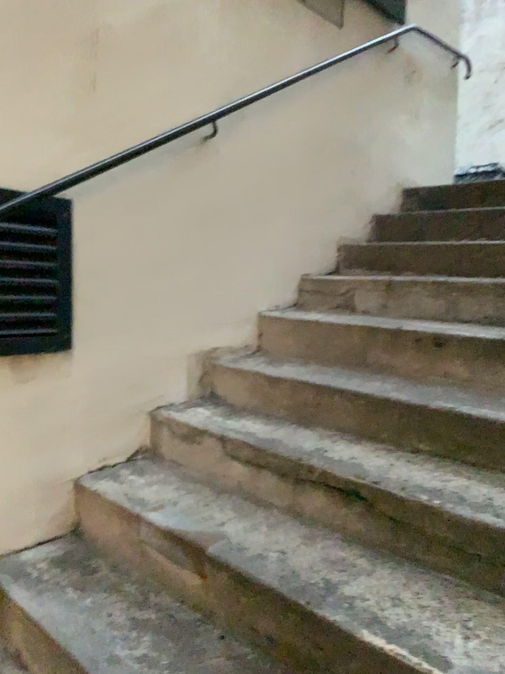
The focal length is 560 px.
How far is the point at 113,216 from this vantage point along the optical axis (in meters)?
1.87

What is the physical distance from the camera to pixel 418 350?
1.98 m

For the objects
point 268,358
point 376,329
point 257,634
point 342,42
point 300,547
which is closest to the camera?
point 257,634

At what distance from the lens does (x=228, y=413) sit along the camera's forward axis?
202 cm

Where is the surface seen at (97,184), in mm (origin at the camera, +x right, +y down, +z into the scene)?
(-499, -469, 1823)

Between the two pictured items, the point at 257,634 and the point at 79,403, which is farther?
the point at 79,403

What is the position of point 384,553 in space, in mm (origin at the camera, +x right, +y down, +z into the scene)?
(310, 522, 1320)

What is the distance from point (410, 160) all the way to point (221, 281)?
1.79 meters

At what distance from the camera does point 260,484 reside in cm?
162

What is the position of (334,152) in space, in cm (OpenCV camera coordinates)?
(41, -89, 283)

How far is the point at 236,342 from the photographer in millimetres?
2371

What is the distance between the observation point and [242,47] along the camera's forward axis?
224 centimetres

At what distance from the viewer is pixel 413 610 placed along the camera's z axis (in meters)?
1.10

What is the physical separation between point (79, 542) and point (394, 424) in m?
1.02

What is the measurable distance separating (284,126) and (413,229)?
0.85m

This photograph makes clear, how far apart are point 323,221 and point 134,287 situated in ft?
3.96

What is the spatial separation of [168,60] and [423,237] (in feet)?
4.77

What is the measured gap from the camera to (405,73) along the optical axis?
131 inches

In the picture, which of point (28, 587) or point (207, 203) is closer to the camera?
point (28, 587)

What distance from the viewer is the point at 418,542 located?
1281 mm

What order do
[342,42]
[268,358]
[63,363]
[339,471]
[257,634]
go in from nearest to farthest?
1. [257,634]
2. [339,471]
3. [63,363]
4. [268,358]
5. [342,42]

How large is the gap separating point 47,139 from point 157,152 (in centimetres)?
43

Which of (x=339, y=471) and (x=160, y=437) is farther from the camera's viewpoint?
(x=160, y=437)
